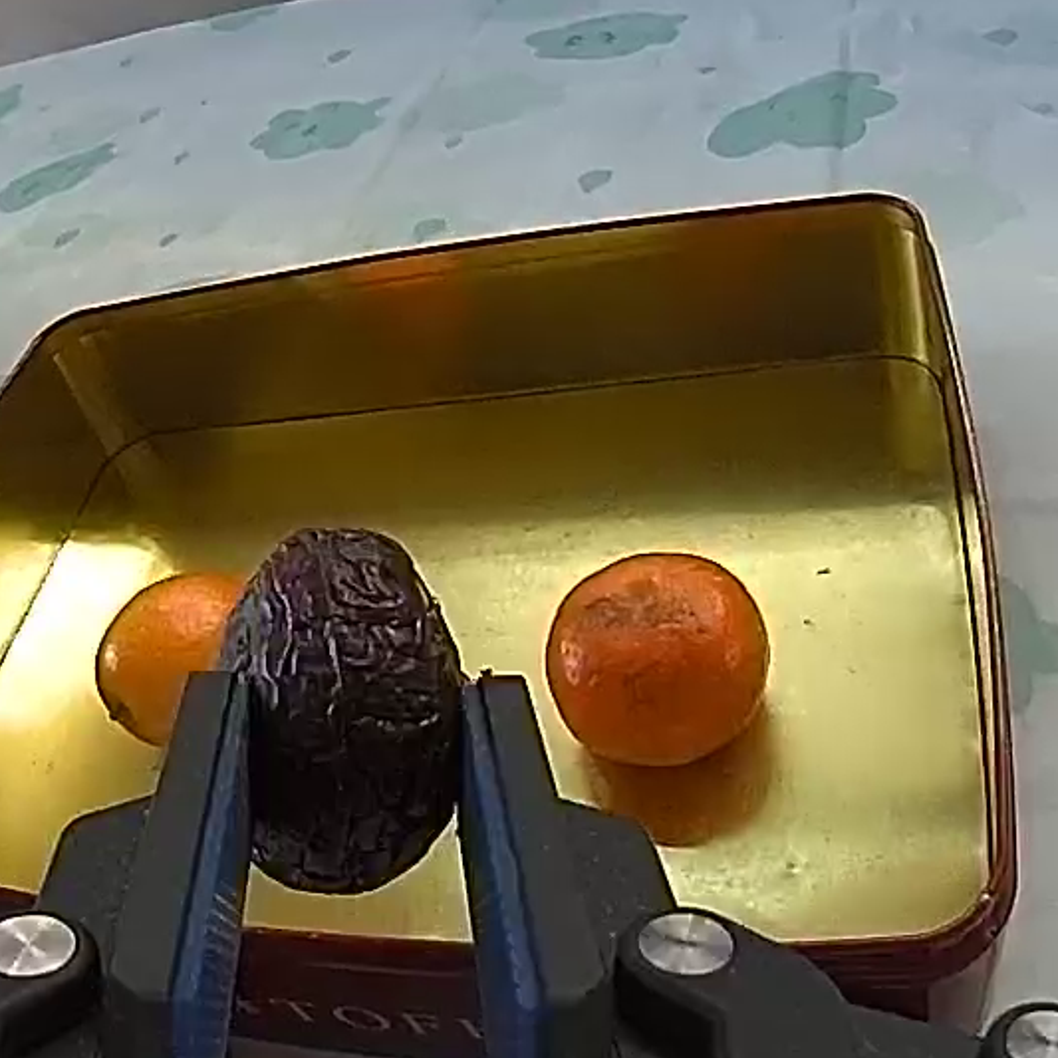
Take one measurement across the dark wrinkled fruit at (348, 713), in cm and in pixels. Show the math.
Actual span ≈ 3.9 cm
Endpoints: (314, 528), (381, 887)
Span in the image = √((381 - 314)² + (887 - 528)²) = 365 px
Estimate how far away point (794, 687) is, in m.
0.227
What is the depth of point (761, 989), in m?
0.074
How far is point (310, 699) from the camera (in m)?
0.114
